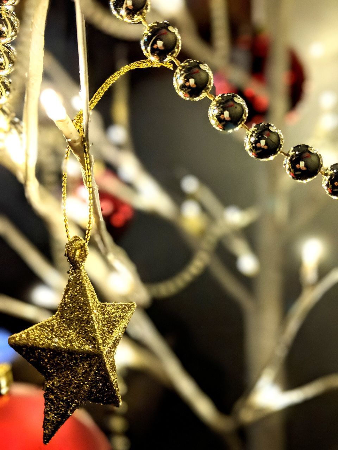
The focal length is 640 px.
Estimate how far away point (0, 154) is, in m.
0.237
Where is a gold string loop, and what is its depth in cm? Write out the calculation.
Location: (86, 149)
Endpoints: (67, 239), (133, 62)
Size in the image = sqrt((133 - 67)^2 + (239 - 62)^2) = 189 px
Actual size: about 5.8 cm
Depth = focal length * actual size / size in the image = 640 * 5.8 / 189 = 19.6 cm
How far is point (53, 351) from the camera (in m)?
0.187
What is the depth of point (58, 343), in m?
0.187
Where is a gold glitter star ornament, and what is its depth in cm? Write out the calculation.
Location: (76, 346)
Endpoints: (46, 443), (85, 243)
Size in the image = sqrt((85 - 46)^2 + (443 - 243)^2) = 204 px
Actual size: about 6.0 cm
Depth = focal length * actual size / size in the image = 640 * 6.0 / 204 = 18.8 cm
